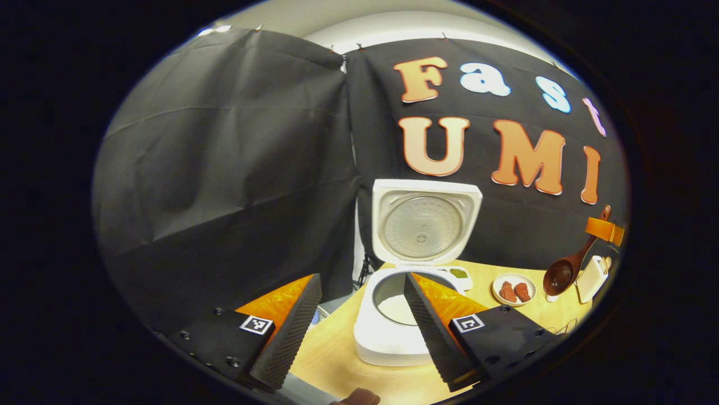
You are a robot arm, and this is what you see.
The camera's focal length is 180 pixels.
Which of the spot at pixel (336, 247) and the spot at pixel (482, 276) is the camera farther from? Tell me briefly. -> The spot at pixel (336, 247), by depth.
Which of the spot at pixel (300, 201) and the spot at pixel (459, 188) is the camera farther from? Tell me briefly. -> The spot at pixel (300, 201), by depth.
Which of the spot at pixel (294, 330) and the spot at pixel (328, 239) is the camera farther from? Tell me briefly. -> The spot at pixel (328, 239), by depth.
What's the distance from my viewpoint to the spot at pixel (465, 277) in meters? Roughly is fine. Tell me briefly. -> Maybe 0.55 metres.
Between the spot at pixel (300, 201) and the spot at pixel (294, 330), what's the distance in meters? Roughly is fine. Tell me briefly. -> It's about 0.71 metres.
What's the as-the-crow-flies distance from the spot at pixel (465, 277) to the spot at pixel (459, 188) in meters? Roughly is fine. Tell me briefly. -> That's roughly 0.46 metres.
